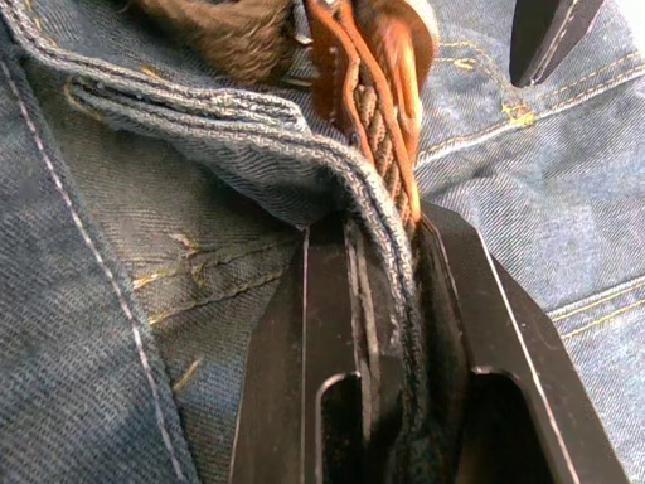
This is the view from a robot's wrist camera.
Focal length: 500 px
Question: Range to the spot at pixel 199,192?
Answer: 4.1 inches.

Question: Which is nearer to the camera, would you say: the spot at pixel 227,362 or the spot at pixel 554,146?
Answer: The spot at pixel 227,362.

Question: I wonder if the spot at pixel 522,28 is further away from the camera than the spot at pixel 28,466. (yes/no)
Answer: Yes.

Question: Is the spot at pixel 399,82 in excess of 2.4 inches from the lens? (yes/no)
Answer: Yes.

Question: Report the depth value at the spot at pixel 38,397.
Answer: 3.0 inches.

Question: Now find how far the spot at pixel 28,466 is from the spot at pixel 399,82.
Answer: 3.3 inches.

